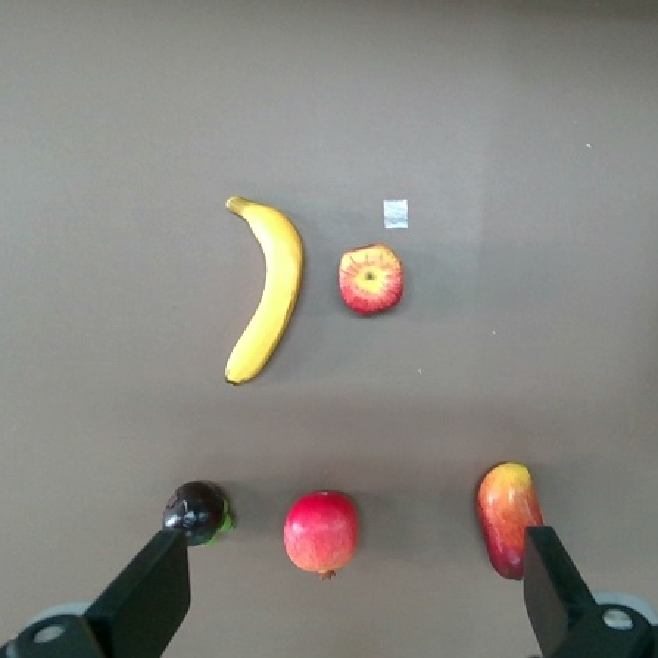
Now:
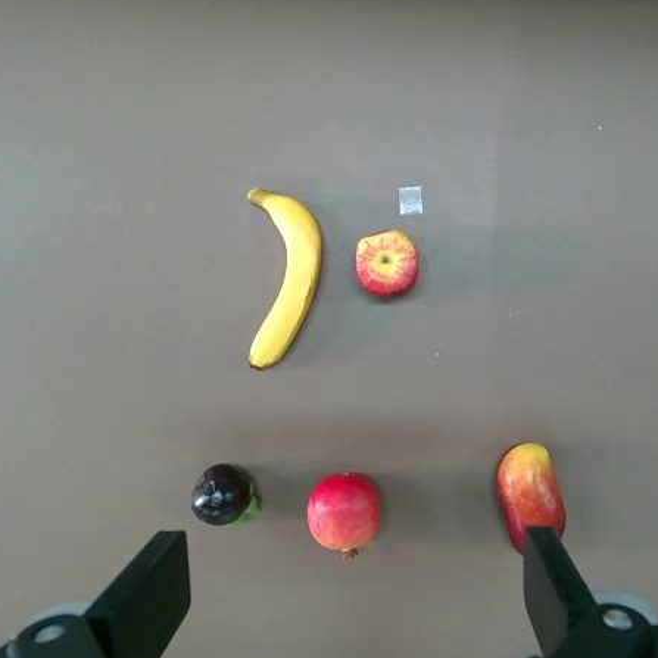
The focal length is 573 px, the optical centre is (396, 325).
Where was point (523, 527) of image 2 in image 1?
[503, 548]
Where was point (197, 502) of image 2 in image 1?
[169, 522]
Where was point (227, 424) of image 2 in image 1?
[201, 440]
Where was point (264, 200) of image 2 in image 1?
[243, 209]
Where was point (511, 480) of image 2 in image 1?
[492, 501]
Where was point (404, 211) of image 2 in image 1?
[389, 224]
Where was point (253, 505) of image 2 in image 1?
[228, 524]
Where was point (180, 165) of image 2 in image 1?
[155, 170]
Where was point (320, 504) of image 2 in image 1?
[297, 525]
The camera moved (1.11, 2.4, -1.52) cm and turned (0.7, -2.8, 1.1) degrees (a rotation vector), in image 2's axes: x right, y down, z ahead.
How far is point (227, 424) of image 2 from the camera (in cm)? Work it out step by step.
In image 1: (201, 440)
Lens distortion: small
Corrected for the turn = (201, 440) rotated by (-0.7, 2.8, -1.1) degrees = (234, 449)
Parallax in y = 449 - 424 = 25 px
Pixels from centre = 449 - 325 = 124 px
Depth = (focal length * move down - pixels from centre * move ahead) / parallax = (573 * 2.4 - 124 * (-1.52)) / 25 = (1375.2 - (-188.48)) / 25 = 1563.68 / 25 = 62.5 cm
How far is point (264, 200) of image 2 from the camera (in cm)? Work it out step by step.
In image 1: (243, 209)
Lens distortion: small
Corrected for the turn = (243, 209) rotated by (-0.7, 2.8, -1.1) degrees = (271, 220)
Parallax in y = 220 - 200 = 20 px
Pixels from centre = 220 - 325 = -105 px
Depth = (focal length * move down - pixels from centre * move ahead) / parallax = (573 * 2.4 - (-105) * (-1.52)) / 20 = (1375.2 - 159.6) / 20 = 1215.6 / 20 = 60.8 cm
